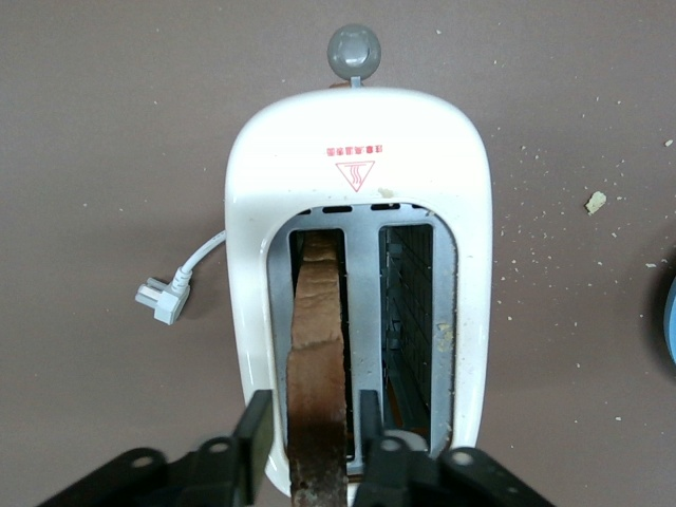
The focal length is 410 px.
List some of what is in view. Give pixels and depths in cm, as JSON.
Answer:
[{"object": "white toaster", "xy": [359, 137], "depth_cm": 17.3}]

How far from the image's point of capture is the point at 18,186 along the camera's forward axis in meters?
0.326

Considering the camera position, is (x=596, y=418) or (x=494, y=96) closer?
(x=494, y=96)

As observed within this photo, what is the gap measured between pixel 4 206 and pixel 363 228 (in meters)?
0.318

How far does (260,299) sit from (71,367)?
0.285m

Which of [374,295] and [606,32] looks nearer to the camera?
[374,295]

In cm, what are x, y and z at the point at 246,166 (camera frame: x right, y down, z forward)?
(-4.1, -3.9, 17.5)

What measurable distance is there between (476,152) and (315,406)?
0.129 m

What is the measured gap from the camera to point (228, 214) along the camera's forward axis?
18.2 centimetres

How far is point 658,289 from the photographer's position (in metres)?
0.374

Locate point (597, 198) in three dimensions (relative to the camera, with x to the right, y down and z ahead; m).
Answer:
(0.219, -0.051, 0.347)

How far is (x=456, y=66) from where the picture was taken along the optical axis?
1.043ft

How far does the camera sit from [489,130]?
1.087 ft

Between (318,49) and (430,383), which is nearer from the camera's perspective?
(430,383)

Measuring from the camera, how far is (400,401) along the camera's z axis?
0.779 feet

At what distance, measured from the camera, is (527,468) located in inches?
16.55

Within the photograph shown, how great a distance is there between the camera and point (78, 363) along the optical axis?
36.8 cm

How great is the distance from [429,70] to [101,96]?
254mm
